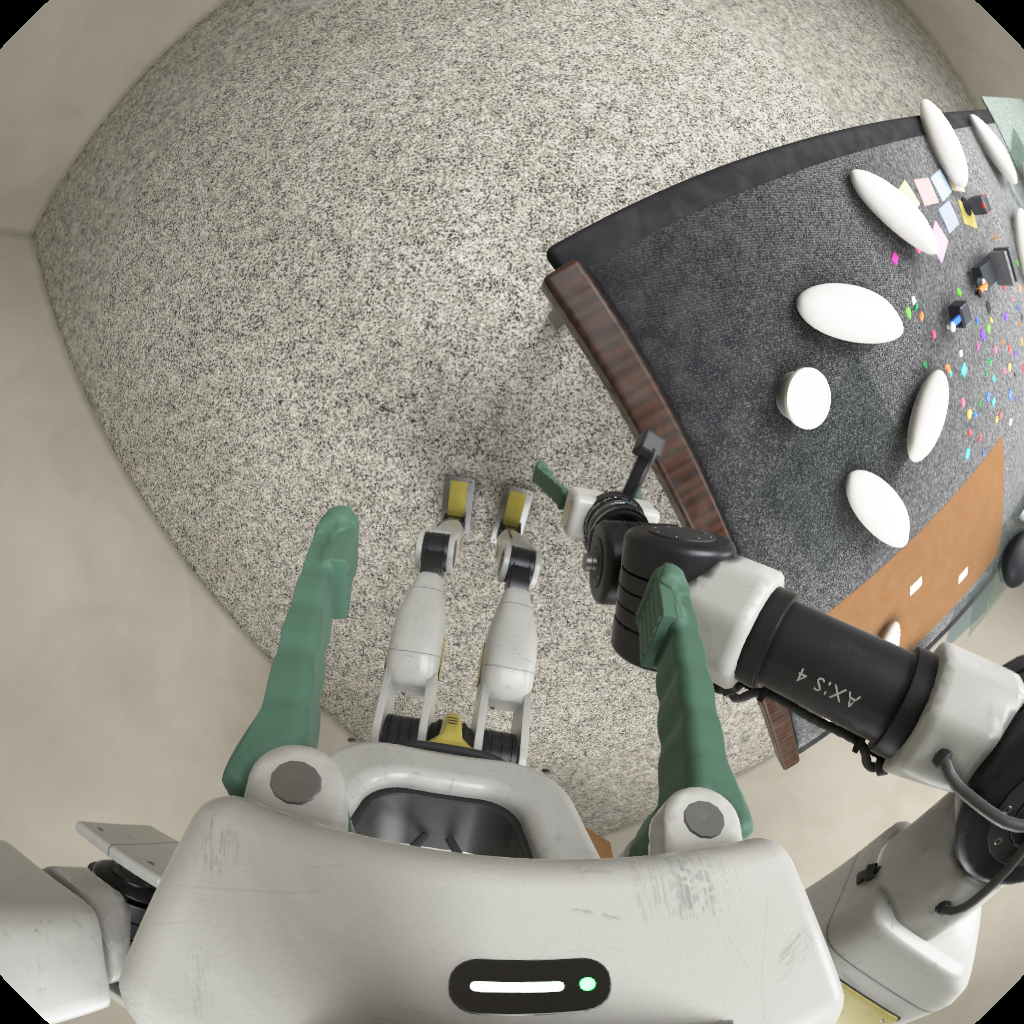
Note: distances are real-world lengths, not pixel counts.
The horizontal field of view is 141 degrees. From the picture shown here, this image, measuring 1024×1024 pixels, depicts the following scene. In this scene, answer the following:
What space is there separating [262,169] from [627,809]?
390.8cm

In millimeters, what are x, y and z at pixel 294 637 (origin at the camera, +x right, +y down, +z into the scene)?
(-55, 32, 93)

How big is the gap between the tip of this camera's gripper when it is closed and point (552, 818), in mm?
431

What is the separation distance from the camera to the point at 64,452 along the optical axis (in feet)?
3.473

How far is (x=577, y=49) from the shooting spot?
2.761 ft

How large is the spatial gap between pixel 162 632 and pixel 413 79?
7.800ft

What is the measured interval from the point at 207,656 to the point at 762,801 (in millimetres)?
3212

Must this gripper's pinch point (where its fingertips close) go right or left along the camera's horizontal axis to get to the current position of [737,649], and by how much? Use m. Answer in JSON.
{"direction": "right", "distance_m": 0.124}

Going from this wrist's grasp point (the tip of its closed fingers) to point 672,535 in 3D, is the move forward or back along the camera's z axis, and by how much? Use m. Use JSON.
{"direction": "forward", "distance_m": 0.071}

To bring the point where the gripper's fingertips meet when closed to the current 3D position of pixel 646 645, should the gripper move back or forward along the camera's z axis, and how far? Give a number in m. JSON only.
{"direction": "back", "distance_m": 0.030}

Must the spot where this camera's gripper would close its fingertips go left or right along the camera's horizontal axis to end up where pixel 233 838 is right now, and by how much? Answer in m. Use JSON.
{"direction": "left", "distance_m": 0.033}

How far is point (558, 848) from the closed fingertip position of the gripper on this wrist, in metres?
0.408

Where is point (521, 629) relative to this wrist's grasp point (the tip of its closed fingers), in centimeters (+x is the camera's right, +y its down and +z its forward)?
(2.2, 20.6, 61.8)

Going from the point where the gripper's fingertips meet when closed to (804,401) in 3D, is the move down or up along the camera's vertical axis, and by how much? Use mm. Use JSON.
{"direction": "up", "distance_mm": 207}

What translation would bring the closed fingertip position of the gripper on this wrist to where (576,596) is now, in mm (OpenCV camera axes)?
(257, 308, 1426)

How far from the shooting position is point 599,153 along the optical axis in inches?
40.49

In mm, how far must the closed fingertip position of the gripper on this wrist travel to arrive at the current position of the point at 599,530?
186

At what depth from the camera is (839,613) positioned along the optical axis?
75.8 centimetres

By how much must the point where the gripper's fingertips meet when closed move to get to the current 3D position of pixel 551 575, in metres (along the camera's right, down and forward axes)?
(0.154, 0.217, 1.392)

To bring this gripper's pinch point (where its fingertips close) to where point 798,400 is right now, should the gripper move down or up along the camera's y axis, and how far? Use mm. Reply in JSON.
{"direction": "up", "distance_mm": 207}
